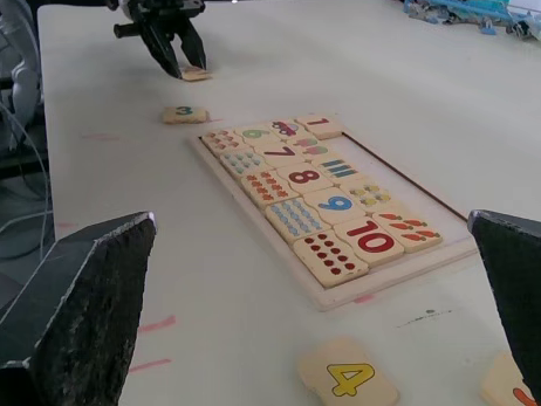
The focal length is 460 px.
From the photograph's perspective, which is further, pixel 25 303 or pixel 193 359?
pixel 193 359

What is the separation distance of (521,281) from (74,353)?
78 mm

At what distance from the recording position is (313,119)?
16.31 inches

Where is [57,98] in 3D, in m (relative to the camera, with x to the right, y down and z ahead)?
(-0.213, -0.104, 0.437)

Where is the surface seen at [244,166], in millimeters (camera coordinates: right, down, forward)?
(-21, -28, 339)

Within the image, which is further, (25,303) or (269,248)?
(269,248)

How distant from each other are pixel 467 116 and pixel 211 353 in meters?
0.363

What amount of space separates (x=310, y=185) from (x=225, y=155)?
0.076 meters

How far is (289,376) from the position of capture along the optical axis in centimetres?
19.7

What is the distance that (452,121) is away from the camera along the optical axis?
0.435 meters

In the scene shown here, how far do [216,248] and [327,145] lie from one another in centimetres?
15.4

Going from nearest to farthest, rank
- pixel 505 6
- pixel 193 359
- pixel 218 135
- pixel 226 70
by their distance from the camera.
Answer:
pixel 193 359 → pixel 218 135 → pixel 226 70 → pixel 505 6

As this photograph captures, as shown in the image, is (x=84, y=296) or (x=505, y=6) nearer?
(x=84, y=296)

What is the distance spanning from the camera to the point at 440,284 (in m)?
0.249

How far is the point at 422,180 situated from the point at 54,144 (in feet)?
0.967

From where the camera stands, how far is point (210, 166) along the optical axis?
342mm

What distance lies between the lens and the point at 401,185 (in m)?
0.332

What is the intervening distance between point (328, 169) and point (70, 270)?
287mm

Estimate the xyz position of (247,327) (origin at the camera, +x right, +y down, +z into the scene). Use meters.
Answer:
(-0.012, 0.060, 0.219)

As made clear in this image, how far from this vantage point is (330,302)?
23.5 cm

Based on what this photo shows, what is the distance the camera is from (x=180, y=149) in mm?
366

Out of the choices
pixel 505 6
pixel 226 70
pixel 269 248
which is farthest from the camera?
pixel 505 6

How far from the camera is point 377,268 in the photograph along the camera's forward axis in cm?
25.7
